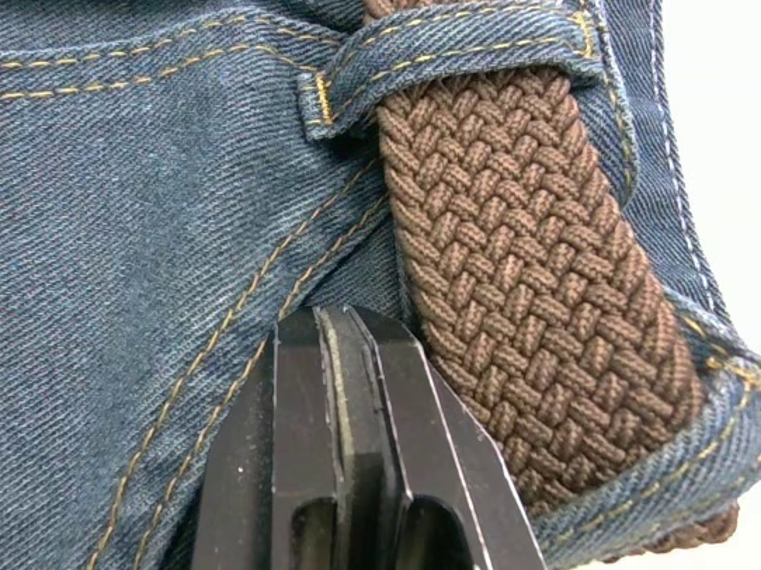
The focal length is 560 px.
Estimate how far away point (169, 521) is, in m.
0.075
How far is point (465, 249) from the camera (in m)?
0.083
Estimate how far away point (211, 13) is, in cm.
9.6
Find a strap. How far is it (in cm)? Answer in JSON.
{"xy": [546, 313], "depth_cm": 7.9}
